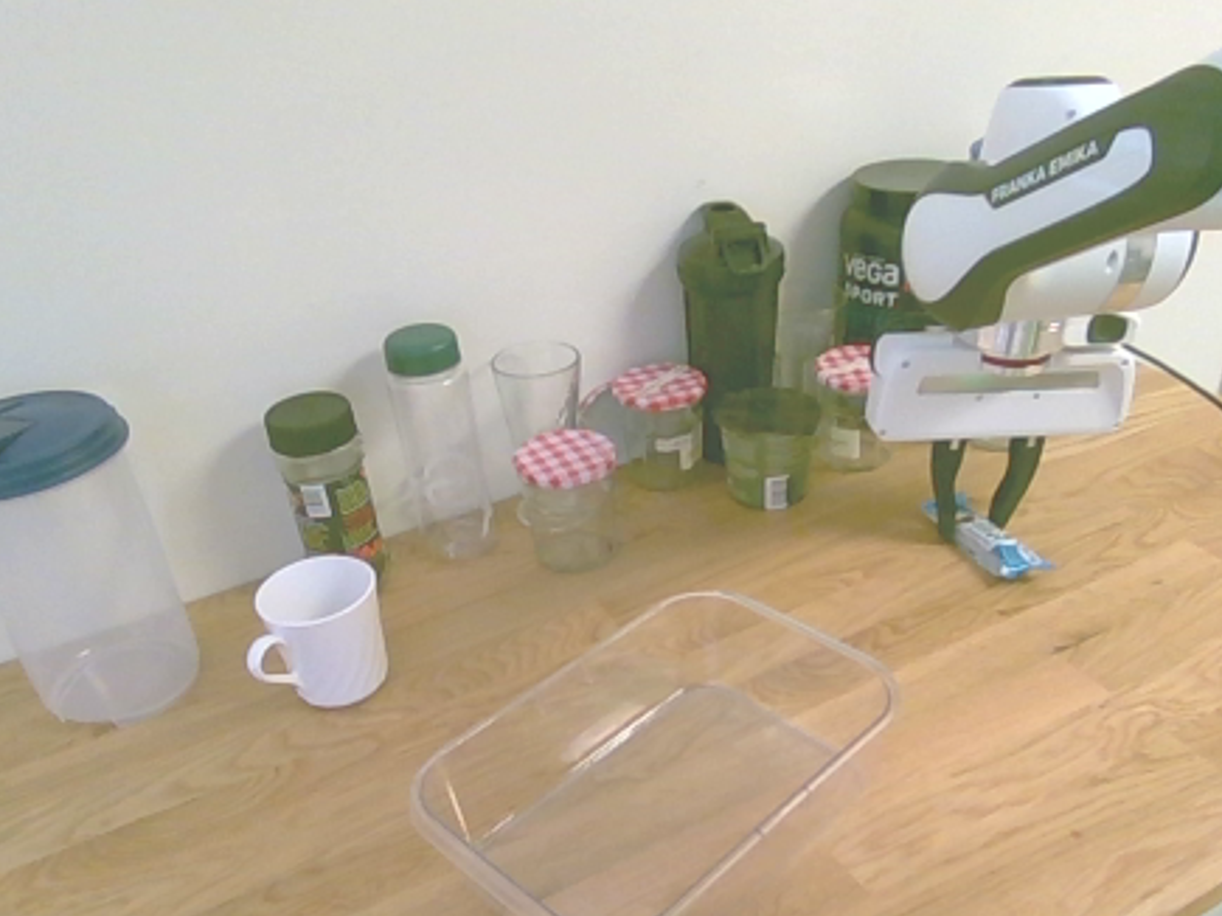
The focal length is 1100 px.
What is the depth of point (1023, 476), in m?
0.876
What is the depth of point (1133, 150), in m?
0.516
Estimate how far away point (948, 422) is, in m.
0.836
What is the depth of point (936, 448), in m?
0.856
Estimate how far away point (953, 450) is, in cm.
85.9
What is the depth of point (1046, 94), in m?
0.690
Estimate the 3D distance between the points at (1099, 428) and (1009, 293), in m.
0.256
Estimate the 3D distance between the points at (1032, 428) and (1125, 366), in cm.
7.7
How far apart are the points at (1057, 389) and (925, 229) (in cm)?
23.2
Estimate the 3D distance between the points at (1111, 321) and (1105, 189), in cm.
27.0
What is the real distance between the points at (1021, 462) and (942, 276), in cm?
26.3
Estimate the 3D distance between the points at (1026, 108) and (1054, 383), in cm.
20.6
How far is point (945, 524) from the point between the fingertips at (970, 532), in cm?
3.3
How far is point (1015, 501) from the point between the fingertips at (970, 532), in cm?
4.6
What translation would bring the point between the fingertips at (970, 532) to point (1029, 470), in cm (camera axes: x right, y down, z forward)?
3.4, -4.6, -4.4
